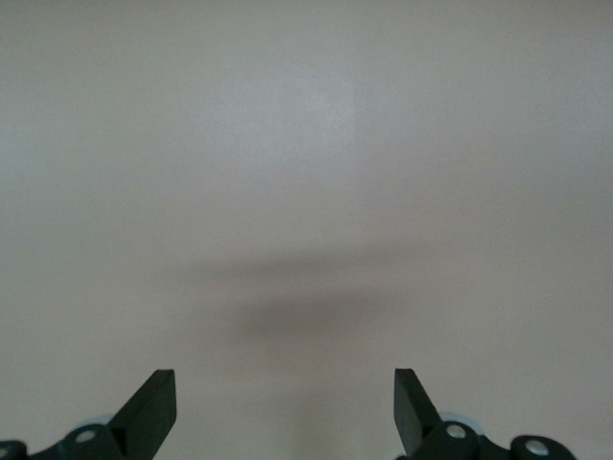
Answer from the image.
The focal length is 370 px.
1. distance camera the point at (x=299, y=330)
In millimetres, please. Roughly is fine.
The distance from the camera to the point at (x=299, y=330) is 597 mm.
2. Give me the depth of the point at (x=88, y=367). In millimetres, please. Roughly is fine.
The point at (x=88, y=367) sits 603 mm from the camera.
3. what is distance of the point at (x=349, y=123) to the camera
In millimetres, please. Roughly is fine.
The depth of the point at (x=349, y=123) is 549 mm.
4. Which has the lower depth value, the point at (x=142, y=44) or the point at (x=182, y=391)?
Of the two, the point at (x=142, y=44) and the point at (x=182, y=391), the one nearest the camera is the point at (x=142, y=44).
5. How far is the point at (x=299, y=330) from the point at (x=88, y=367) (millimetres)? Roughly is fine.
Taking depth into account, the point at (x=299, y=330) and the point at (x=88, y=367) are 352 mm apart.
